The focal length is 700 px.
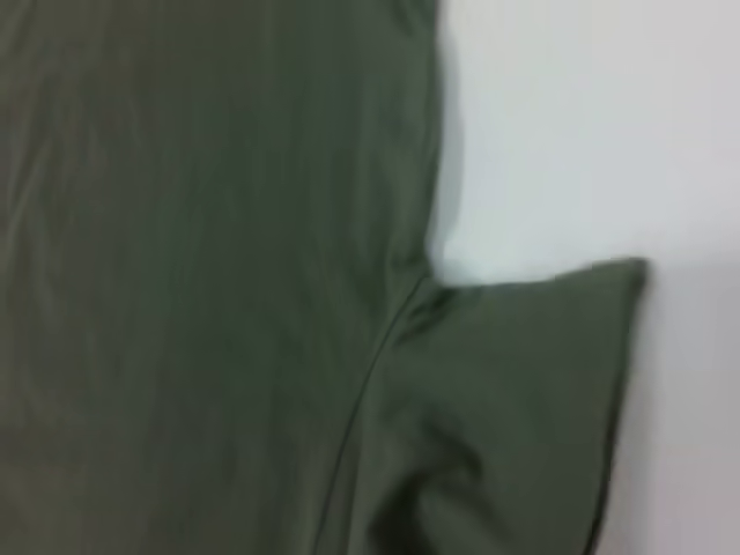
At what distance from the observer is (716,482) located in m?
0.222

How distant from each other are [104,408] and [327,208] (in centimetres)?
14.1

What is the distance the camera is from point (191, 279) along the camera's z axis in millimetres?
336

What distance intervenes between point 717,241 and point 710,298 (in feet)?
0.070

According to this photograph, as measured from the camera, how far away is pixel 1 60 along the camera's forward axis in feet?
1.542

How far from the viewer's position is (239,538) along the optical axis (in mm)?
278

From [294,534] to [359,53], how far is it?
0.222 meters

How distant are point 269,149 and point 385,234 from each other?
85mm

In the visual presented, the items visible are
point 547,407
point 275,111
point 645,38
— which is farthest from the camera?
point 275,111

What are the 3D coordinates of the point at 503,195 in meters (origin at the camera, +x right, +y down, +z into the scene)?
(0.052, -0.034, 0.285)

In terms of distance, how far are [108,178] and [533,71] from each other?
9.17 inches

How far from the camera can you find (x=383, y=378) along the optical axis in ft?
0.897

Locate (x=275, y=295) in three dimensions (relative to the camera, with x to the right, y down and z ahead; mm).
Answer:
(-45, 7, 312)

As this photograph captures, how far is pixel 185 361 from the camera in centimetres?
32.0

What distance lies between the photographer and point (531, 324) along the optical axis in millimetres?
260

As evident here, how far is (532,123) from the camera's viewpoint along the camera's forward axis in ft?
0.956

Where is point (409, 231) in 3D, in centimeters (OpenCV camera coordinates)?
(1.4, -2.0, 29.4)

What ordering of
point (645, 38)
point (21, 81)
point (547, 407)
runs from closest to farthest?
1. point (547, 407)
2. point (645, 38)
3. point (21, 81)

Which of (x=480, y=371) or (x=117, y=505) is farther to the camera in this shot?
(x=117, y=505)

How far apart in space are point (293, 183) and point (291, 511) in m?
0.148

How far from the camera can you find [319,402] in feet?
0.935

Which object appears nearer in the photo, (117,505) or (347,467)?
(347,467)

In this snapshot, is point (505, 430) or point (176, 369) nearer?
point (505, 430)
